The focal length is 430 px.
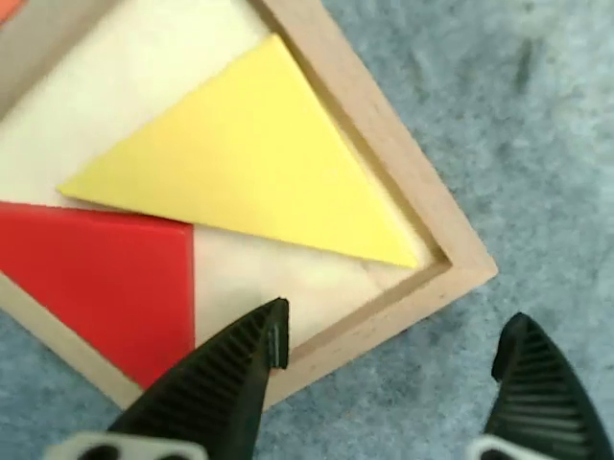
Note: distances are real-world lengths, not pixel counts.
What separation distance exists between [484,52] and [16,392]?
0.180 m

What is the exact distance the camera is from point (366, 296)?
0.441 feet

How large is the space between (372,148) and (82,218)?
0.082 metres

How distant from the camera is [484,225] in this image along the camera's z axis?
0.414 ft

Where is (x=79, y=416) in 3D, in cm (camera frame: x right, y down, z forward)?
(-8.4, 6.5, 15.1)

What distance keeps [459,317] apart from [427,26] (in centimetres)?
8.6

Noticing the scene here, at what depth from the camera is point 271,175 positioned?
117 mm

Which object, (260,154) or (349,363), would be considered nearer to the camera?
(260,154)

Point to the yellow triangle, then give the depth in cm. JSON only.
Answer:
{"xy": [250, 183], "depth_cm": 11.8}

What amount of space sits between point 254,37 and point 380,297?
0.081m

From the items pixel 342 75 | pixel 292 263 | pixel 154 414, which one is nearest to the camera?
pixel 154 414

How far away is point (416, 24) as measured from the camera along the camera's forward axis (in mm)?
106

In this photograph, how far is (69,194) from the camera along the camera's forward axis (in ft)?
0.381

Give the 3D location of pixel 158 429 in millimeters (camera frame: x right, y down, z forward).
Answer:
(-29, 36, 78)

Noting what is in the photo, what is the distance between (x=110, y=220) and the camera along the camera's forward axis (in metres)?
0.121

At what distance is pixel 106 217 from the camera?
0.123 metres

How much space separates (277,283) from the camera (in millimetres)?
133

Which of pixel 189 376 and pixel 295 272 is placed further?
pixel 295 272
